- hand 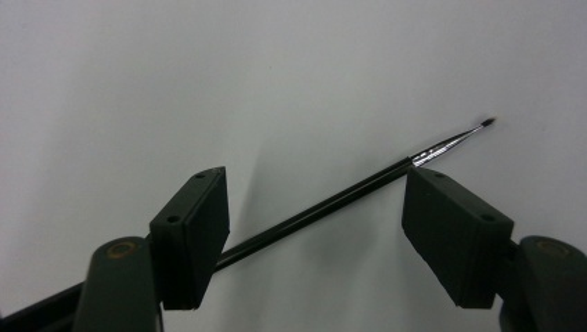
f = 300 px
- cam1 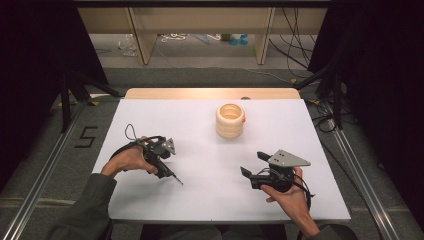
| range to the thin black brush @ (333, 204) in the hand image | 12.1cm. |
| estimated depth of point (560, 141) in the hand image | 11.5cm. |
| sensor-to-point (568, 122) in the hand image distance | 11.6cm. |
